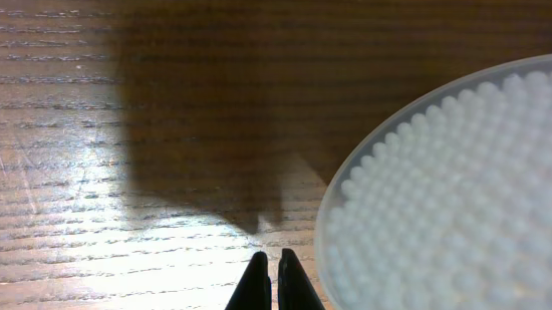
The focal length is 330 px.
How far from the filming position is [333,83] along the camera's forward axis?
0.10 m

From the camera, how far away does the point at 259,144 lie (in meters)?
0.10

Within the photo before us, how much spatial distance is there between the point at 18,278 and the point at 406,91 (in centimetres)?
13.2

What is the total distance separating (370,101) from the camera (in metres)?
0.10

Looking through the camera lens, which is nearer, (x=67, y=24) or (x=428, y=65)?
(x=67, y=24)

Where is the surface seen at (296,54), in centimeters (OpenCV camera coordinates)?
(0.6, -2.8, 9.1)

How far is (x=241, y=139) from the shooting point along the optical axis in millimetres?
96

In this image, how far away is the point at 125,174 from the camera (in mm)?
92

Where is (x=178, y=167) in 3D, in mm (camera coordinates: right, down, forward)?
(-29, 4, 94)

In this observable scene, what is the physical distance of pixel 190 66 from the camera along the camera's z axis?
0.282 ft

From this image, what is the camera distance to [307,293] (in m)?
0.07

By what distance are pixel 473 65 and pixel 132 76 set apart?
10.2cm

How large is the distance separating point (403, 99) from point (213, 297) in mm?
92

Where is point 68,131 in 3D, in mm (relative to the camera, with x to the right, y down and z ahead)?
(-55, -6, 85)

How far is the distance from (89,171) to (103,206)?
0.037 ft

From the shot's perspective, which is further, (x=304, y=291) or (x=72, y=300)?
(x=72, y=300)

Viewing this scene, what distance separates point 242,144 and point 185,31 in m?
0.03

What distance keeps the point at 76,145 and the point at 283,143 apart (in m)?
0.06

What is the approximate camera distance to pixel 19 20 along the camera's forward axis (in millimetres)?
75

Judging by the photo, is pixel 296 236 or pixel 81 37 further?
pixel 296 236

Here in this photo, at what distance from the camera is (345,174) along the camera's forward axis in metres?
0.11
